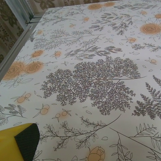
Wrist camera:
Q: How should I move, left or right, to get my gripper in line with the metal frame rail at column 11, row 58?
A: Left
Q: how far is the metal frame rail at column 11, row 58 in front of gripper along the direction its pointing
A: About 20.6 cm
